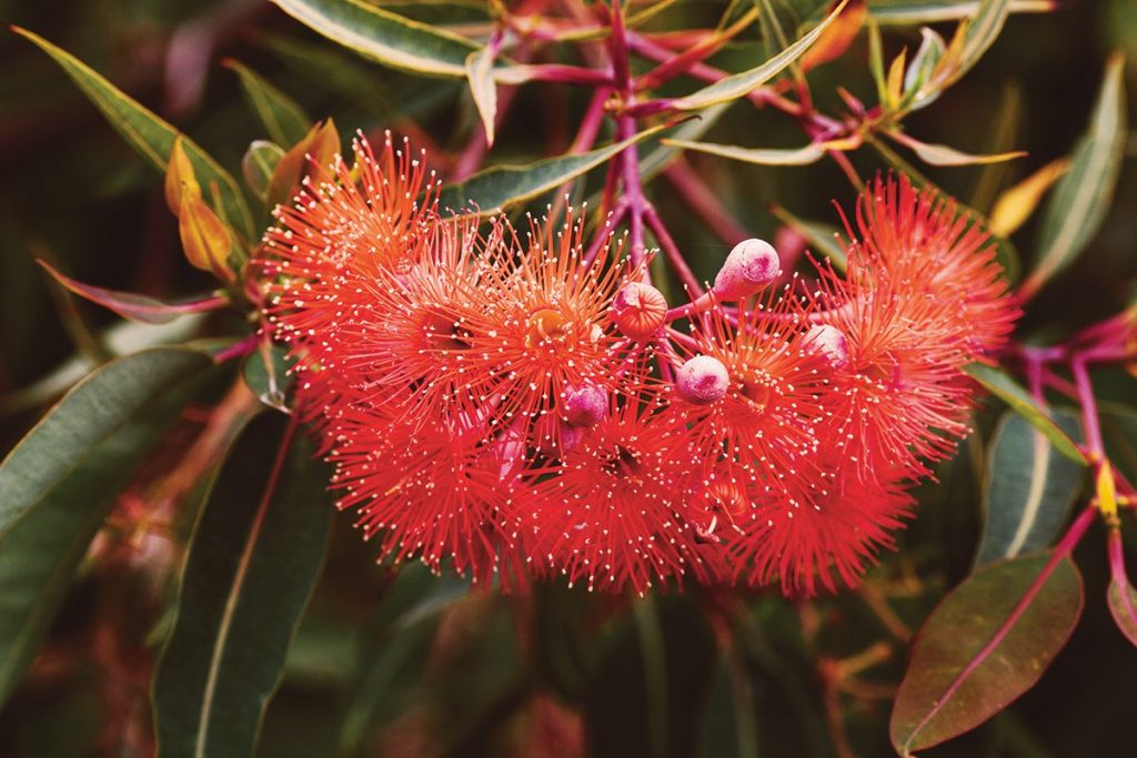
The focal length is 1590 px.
The depth at the gum nut capsule at (x=747, y=271) is 298 mm.
To grasp the drooping leaf at (x=1084, y=184), the gripper must open about 14 mm.
The real-world width of the gum nut capsule at (x=747, y=271) is close to 9 mm.
The true width of the red flower at (x=620, y=506) is 37 mm.
